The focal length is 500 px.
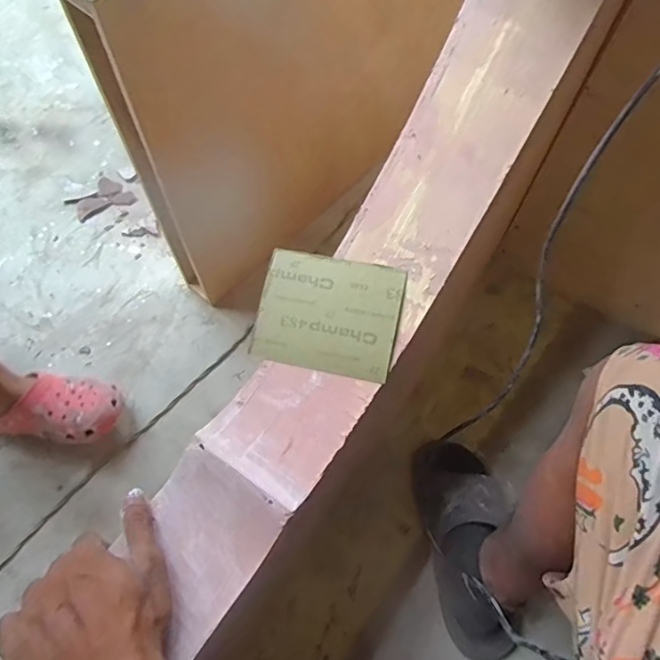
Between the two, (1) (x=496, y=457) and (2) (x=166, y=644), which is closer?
(2) (x=166, y=644)

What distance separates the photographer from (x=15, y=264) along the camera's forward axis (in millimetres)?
978

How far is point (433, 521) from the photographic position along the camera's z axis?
715 millimetres

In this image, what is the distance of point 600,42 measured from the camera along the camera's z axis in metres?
0.626

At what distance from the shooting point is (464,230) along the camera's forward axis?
478 millimetres

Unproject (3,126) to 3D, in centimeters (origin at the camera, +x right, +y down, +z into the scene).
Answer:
(-76.6, -47.7, 115.2)

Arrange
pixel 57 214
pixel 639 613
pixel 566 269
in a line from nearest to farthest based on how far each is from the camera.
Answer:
pixel 639 613, pixel 566 269, pixel 57 214

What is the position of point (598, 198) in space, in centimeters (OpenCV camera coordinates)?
(41.9, -20.5, 77.3)

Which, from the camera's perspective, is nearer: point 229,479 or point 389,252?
point 229,479

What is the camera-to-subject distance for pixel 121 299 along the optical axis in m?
0.958

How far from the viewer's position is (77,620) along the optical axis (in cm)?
34.7

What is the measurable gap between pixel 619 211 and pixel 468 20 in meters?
0.463

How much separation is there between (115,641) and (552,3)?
0.603 metres

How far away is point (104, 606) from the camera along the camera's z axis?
0.355m

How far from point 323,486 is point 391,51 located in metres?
0.697

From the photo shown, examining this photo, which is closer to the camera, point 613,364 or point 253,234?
point 613,364

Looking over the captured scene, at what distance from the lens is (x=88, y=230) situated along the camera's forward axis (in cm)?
102.3

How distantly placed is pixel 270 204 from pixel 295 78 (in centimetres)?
21.6

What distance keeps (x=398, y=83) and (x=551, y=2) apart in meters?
0.441

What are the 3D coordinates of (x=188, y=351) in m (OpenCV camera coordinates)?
(-0.257, 0.039, 0.902)

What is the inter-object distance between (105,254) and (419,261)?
75.1 cm

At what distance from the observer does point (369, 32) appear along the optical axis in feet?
2.530

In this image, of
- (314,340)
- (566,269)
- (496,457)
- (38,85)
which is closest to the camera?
(314,340)
